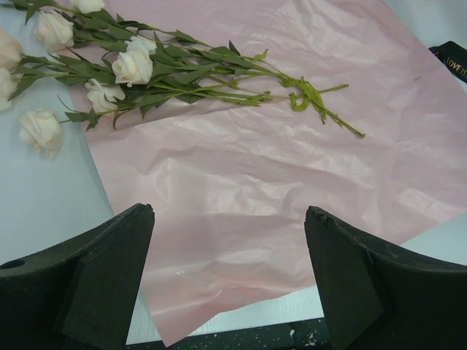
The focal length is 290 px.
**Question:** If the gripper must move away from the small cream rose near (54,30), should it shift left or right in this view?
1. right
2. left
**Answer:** 1

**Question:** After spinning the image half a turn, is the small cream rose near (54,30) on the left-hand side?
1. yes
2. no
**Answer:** 2

